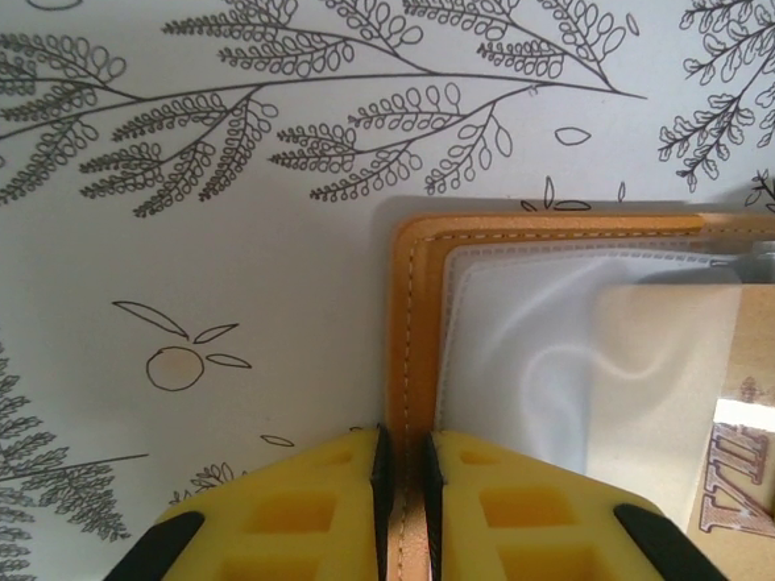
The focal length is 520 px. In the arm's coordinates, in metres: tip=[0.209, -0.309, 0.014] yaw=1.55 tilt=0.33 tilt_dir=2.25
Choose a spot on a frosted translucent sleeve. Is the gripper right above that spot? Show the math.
Frosted translucent sleeve: at (526, 318)
Spot straight below the gripper: (408, 453)
Gap right in the picture: about 0.021 m
Gap up in the picture: about 0.024 m
Picture right, in the arm's axes = (cos(yaw), sin(yaw)) = (cos(1.55), sin(1.55)) = (0.021, 1.000)
Picture up, in the arm's axes = (-sin(yaw), cos(yaw)) = (-1.000, 0.021)
Move = gap right * picture right + gap up * picture up = 0.021 * (0.021, 1.000) + 0.024 * (-1.000, 0.021) = (-0.024, 0.022) m
Goal = tip + move = (0.209, -0.309) + (-0.024, 0.022) = (0.185, -0.287) m
Distance to move = sqrt((-0.024)^2 + 0.022^2) = 0.033 m
Lined up (within 0.02 m)? 0.033 >= 0.02, so no
